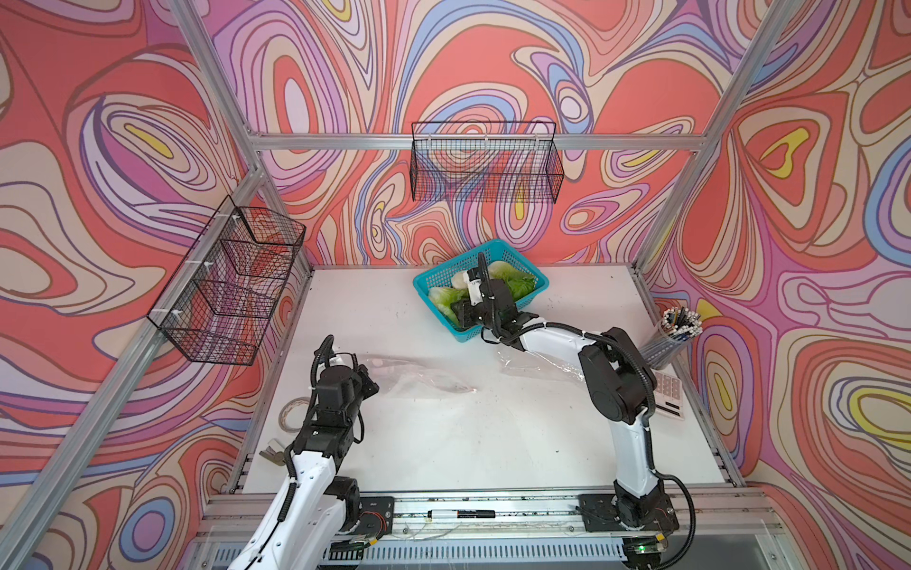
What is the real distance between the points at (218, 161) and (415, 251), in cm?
59.8
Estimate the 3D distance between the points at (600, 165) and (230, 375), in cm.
113.0
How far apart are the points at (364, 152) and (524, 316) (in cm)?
62.4
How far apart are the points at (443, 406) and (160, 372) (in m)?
0.60
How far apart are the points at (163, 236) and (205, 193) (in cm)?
17.1
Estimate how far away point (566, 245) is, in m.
1.21
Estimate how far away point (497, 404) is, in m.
0.91
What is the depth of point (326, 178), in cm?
100.8
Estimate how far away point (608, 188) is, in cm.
103.9
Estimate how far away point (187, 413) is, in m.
0.72
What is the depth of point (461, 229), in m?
1.16
